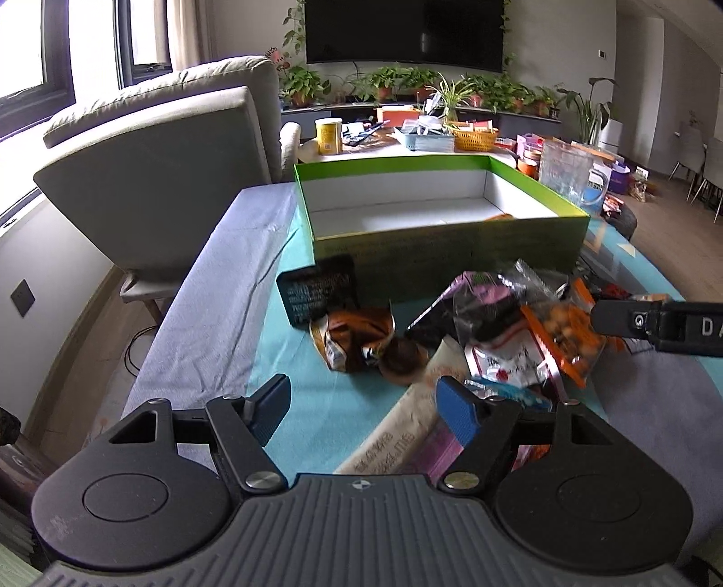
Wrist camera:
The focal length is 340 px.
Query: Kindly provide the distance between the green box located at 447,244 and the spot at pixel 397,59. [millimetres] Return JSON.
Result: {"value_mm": 2598}
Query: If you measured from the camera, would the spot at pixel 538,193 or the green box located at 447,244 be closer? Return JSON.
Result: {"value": "green box located at 447,244"}
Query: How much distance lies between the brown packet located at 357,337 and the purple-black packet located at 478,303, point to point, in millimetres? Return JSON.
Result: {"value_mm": 81}
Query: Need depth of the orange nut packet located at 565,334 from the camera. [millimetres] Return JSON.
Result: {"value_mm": 204}
